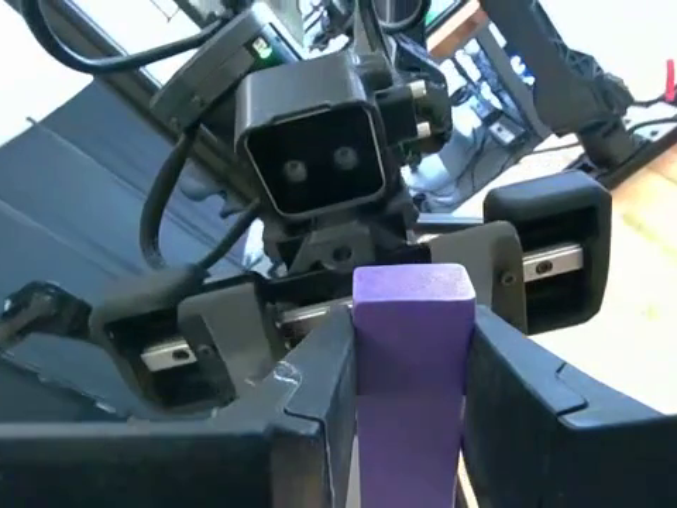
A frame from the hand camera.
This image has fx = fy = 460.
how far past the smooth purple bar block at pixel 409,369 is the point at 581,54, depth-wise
39.4 centimetres
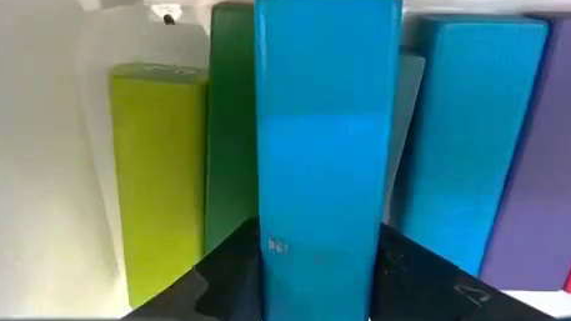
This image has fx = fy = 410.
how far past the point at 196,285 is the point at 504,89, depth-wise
2.5 centimetres
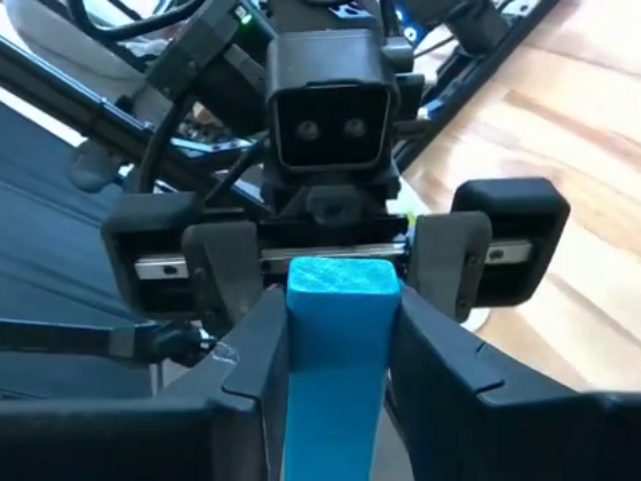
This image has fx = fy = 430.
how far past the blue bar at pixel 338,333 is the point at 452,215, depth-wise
7.1 centimetres
